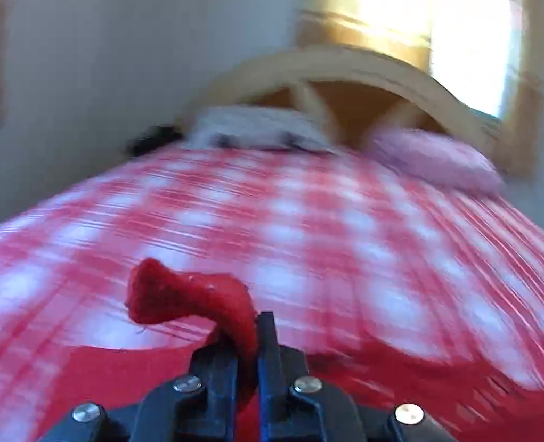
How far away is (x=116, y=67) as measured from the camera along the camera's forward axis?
1.685 metres

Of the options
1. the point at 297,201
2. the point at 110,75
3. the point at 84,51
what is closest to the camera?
the point at 297,201

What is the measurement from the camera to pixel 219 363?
8.7 centimetres

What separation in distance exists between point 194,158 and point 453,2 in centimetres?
173.0

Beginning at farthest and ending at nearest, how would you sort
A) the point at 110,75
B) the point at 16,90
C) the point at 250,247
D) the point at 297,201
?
1. the point at 110,75
2. the point at 16,90
3. the point at 297,201
4. the point at 250,247

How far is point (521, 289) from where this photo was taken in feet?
1.662

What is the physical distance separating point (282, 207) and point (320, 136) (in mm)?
727

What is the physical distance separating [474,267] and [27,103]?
1708mm

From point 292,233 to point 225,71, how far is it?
4.661ft

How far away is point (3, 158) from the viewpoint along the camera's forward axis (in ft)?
3.341

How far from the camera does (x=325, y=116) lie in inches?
65.05

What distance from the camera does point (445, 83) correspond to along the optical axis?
5.141 ft

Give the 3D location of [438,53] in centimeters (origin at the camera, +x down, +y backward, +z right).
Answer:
(-95.3, -149.8, 95.2)

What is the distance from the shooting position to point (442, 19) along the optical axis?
140.9cm

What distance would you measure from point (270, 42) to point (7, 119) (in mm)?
1377

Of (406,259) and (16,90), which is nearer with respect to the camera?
(406,259)

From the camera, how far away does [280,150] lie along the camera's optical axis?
4.331 feet

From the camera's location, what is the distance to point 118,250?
0.448 m

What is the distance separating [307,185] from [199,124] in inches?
25.13

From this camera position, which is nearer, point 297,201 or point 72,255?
point 72,255

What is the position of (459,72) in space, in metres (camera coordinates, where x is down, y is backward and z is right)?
(-0.868, -1.527, 1.098)

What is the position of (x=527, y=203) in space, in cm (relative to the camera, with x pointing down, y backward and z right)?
(-13.9, -160.8, 163.1)

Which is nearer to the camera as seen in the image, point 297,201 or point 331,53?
point 297,201
